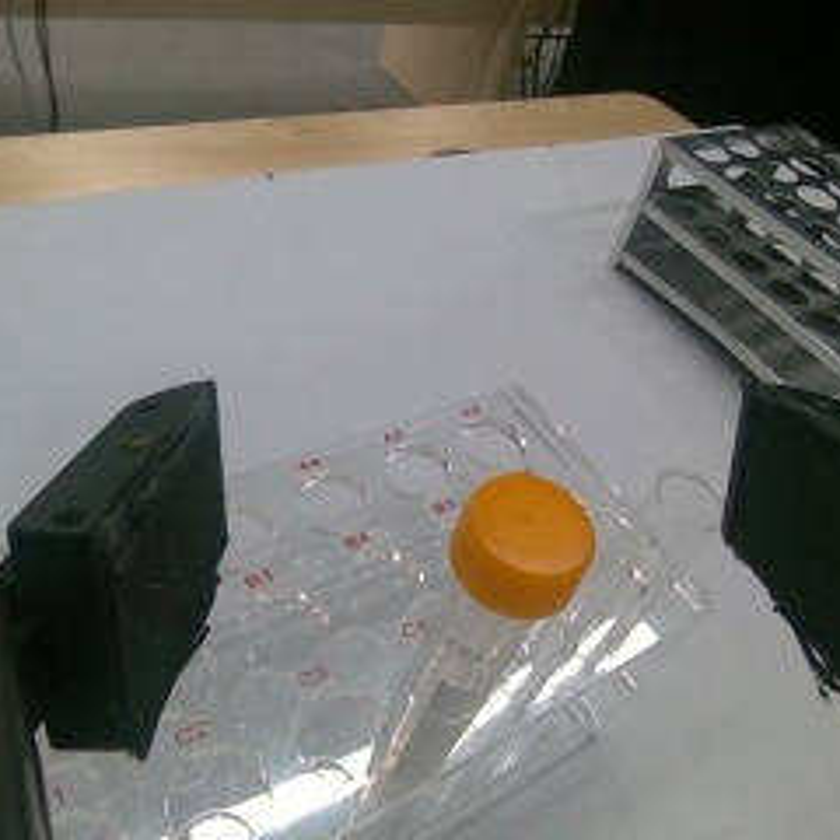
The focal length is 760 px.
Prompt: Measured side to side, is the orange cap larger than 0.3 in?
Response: Yes

